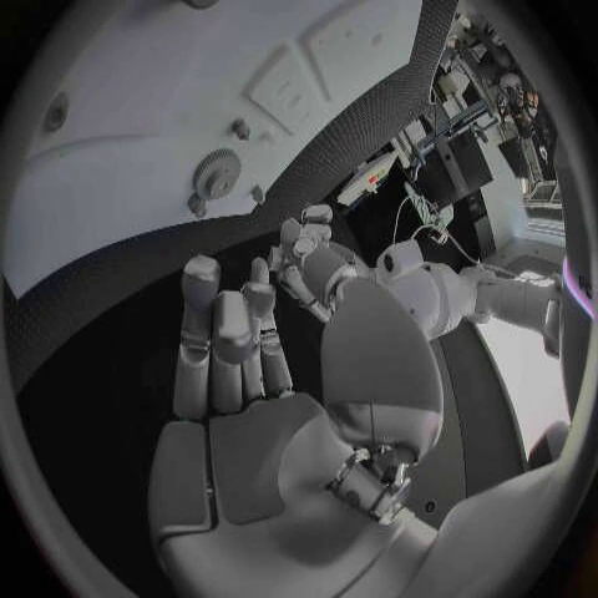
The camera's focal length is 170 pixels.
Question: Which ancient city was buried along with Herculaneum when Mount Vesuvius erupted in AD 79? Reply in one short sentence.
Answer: The city of Pompeii was buried in that eruption.

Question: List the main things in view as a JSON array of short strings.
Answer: ["grey robot hand in the foreground", "second robot hand and arm", "large pale panel", "round grey ridged part", "dark textured strip", "cables", "cluttered equipment"]

Question: Estimate, in the real 3D scene, the distance from the point at (219, 168) to the point at (221, 178). Answer in a sentence.
Answer: The direct distance between the point at (219, 168) and the point at (221, 178) works out to 0.4 inches.

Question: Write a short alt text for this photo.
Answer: Wrist-camera view of grey robot hands near a pale panel

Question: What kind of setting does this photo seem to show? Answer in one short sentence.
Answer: It looks like an indoor robotics workspace, with cluttered equipment in the background.

